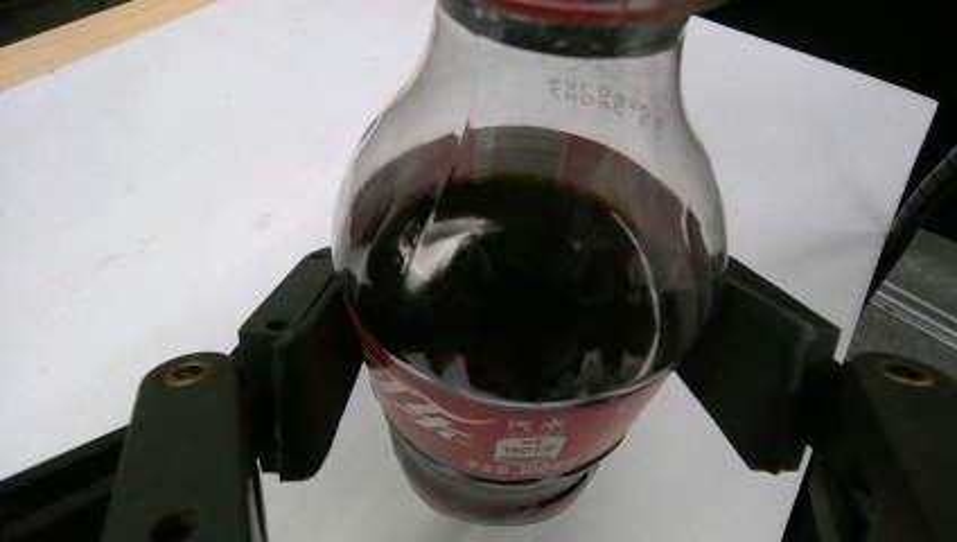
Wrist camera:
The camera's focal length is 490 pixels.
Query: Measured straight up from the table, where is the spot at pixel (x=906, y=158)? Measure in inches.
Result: 0.0 inches
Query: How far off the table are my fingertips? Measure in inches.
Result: 4.2 inches
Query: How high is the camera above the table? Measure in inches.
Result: 8.0 inches
